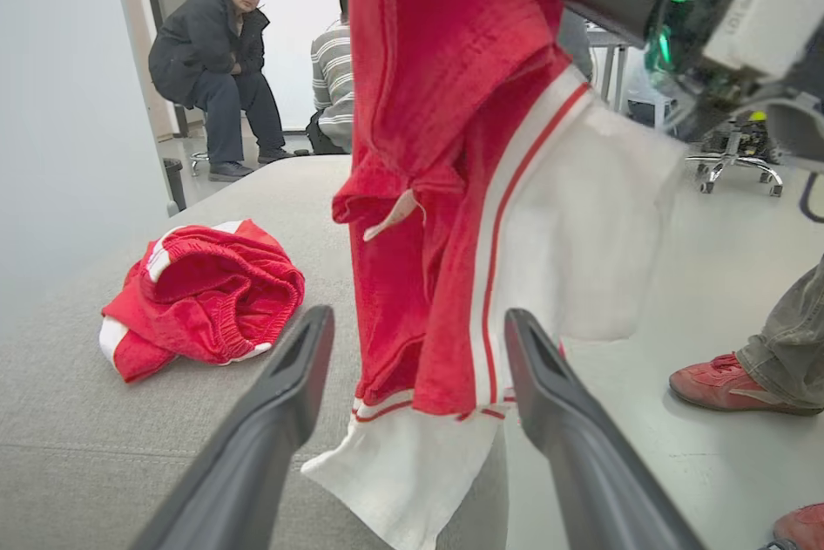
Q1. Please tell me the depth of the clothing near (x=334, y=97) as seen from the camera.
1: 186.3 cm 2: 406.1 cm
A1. 1

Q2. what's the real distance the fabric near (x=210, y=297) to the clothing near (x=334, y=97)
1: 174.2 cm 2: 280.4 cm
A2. 1

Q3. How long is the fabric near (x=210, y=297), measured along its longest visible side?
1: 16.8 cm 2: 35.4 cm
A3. 1

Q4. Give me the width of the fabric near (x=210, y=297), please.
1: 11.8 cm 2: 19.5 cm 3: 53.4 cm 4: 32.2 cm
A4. 1

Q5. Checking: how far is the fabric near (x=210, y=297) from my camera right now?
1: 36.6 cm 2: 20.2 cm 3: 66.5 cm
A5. 1

